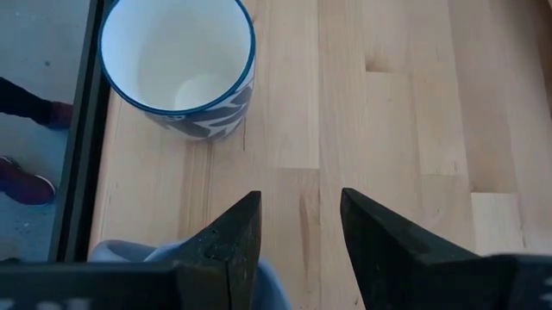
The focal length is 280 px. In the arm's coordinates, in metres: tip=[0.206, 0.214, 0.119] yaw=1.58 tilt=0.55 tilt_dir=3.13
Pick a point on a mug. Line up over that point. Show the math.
Mug: pixel (177, 44)
Spot straight below the gripper: (285, 206)
Gap right in the image: about -0.081 m
Gap up in the image: about 0.114 m
Image right, in the arm's axes = (cos(yaw), sin(yaw)) = (cos(1.58), sin(1.58)) = (-0.009, 1.000)
Image up, in the arm's axes = (-sin(yaw), cos(yaw)) = (-1.000, -0.009)
Move = gap right * image right + gap up * image up = -0.081 * (-0.009, 1.000) + 0.114 * (-1.000, -0.009) = (-0.113, -0.082) m
New position = tip + move = (0.206, 0.214) + (-0.113, -0.082) = (0.093, 0.132) m
Distance to move = sqrt((-0.113)^2 + (-0.082)^2) = 0.140 m
Already lined up (within 0.02 m)? 0.140 >= 0.02, so no
